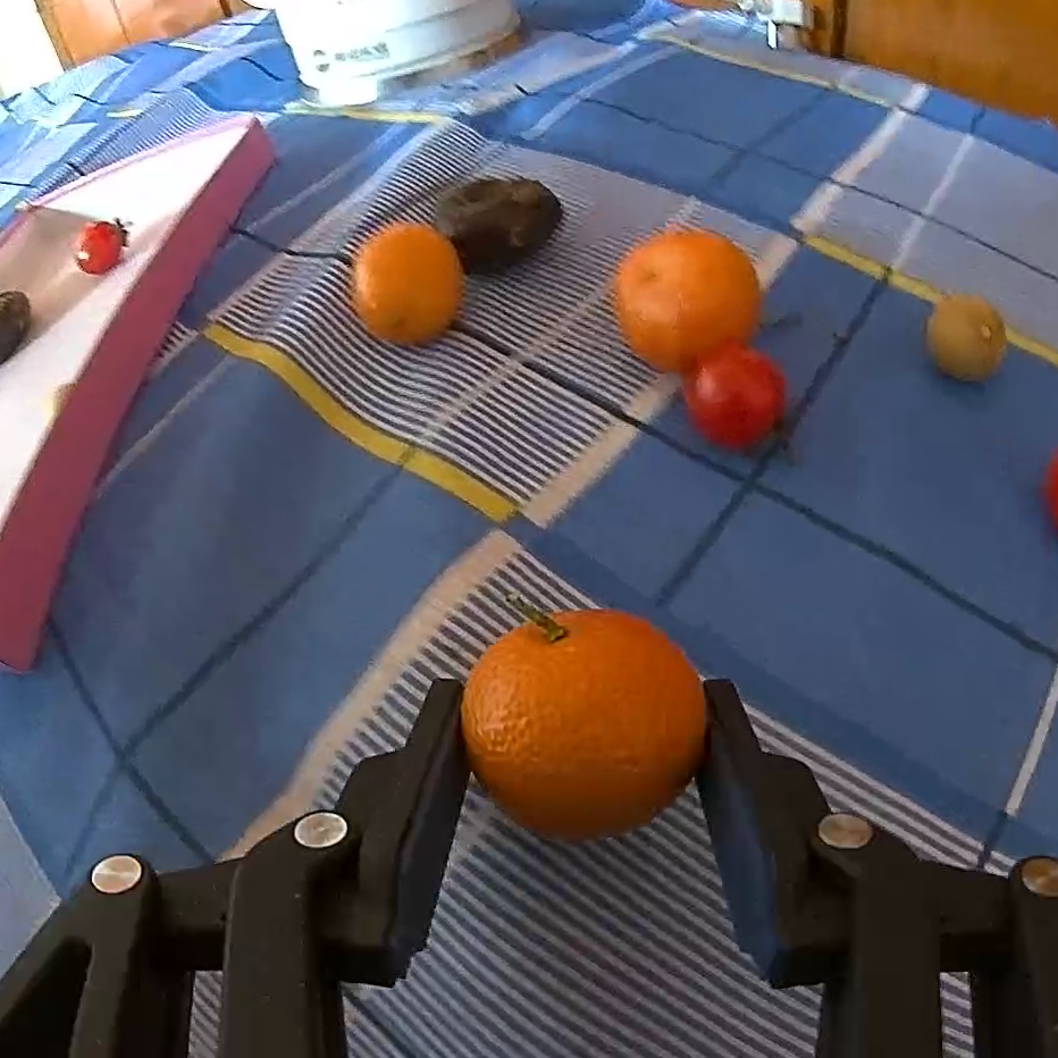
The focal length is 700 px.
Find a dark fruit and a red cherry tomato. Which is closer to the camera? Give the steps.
Dark fruit: at (496, 223), depth ~ 21.2 cm
Red cherry tomato: at (730, 387), depth ~ 16.8 cm
Comparison: 16.8 < 21.2
Answer: red cherry tomato
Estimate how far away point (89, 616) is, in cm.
16.3
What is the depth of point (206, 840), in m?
0.127
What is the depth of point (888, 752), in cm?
13.4
